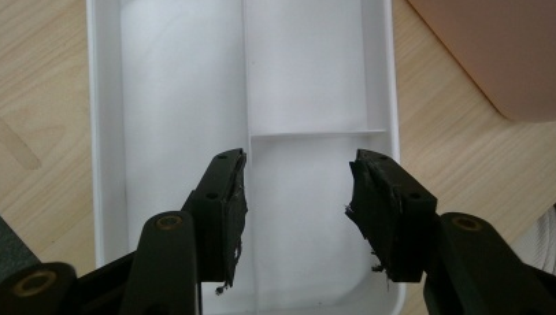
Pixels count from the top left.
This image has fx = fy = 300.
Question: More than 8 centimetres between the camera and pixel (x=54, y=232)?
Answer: yes

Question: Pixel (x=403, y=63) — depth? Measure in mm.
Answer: 190 millimetres

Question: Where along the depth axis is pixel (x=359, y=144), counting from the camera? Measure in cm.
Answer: 18.5 centimetres

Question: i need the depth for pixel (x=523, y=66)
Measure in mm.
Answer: 157 millimetres

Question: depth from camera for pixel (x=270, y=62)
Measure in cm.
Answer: 18.1 centimetres

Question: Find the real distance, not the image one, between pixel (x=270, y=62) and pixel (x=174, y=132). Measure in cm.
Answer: 7.2 centimetres

